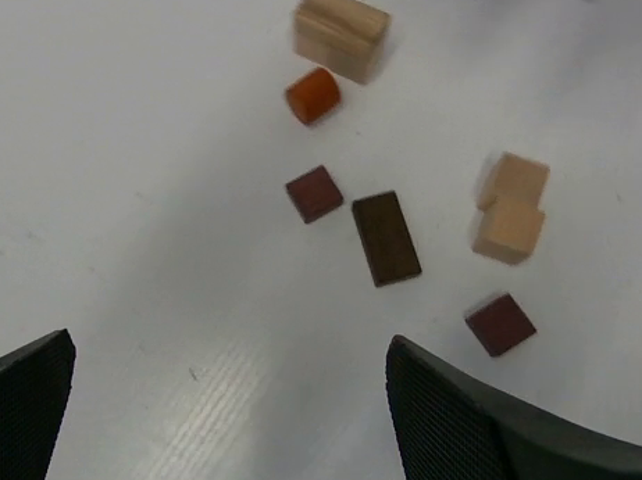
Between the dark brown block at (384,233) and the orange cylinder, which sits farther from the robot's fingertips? The orange cylinder.
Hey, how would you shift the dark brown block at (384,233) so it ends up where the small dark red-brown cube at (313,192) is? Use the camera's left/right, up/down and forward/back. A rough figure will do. 44 millimeters left, 29 millimeters up, 14 millimeters forward.
